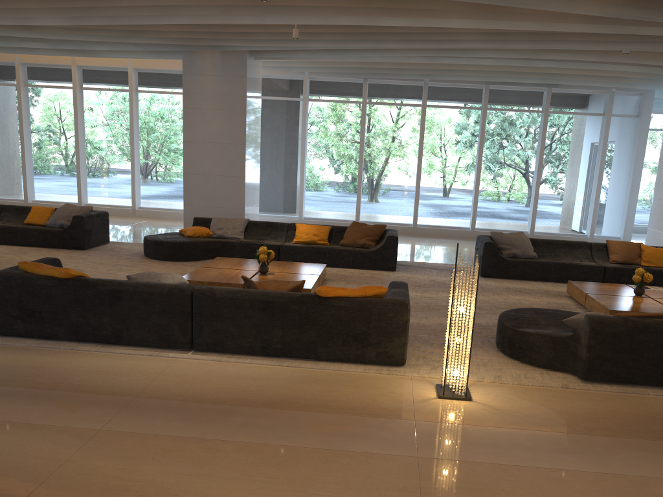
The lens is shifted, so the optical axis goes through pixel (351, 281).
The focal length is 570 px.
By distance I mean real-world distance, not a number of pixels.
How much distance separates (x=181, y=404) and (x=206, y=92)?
27.7ft

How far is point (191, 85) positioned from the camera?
1100 centimetres

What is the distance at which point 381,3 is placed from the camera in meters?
7.40

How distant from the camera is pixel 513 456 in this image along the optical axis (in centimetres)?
358

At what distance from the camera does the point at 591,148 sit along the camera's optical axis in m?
13.3

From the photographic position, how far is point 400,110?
43.9 ft

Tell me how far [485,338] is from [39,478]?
4.19 meters

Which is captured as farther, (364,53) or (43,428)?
(364,53)

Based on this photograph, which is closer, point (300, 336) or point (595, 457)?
point (595, 457)

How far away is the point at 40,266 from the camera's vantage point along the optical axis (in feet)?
16.9

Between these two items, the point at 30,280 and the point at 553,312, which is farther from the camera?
the point at 553,312

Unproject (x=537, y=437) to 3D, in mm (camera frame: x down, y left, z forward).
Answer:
(1044, -1245, 3851)

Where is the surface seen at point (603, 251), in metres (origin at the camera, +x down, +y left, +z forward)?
(-0.50, -4.17, 9.49)

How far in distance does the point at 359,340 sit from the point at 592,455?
6.62 feet

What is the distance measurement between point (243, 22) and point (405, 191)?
6.54m

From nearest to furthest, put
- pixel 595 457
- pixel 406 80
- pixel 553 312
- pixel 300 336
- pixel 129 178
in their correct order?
pixel 595 457 → pixel 300 336 → pixel 553 312 → pixel 406 80 → pixel 129 178

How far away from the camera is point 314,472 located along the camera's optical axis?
3.27 m

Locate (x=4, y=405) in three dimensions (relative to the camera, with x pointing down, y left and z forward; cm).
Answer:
(84, 234, 387)

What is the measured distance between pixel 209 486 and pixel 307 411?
1082mm

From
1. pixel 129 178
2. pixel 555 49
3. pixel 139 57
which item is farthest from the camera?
pixel 129 178

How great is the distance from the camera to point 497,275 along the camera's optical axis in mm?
8994

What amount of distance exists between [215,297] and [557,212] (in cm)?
1073

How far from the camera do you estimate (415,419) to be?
13.2 feet
